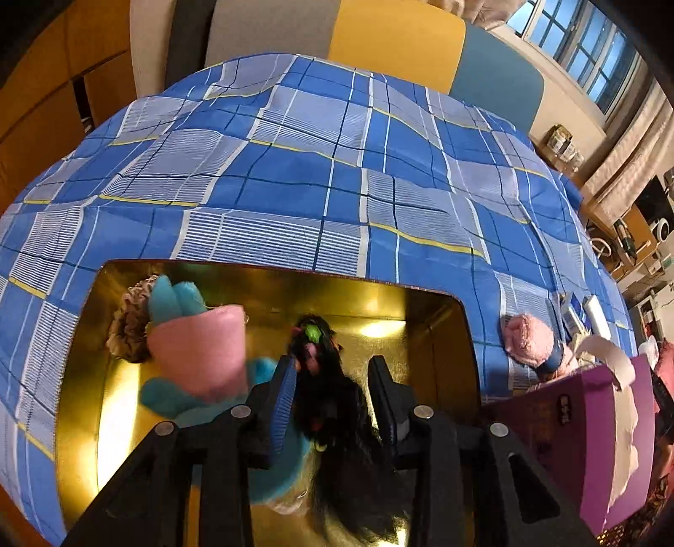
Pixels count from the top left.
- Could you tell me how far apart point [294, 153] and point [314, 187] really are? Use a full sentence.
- The distance separating point [294, 153] and point [314, 187] is roughly 8.4 cm.
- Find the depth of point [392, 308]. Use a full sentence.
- The distance from the camera to point [392, 308] is 19.0 cm.
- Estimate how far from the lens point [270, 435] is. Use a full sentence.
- The scene depth at point [270, 435] is 6.8 cm.
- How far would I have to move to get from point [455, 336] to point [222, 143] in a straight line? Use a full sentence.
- Going straight from point [455, 336] to point [222, 143] covers 36.3 cm.
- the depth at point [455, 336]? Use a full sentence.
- In this image, the depth of point [455, 336] is roughly 16.6 cm.
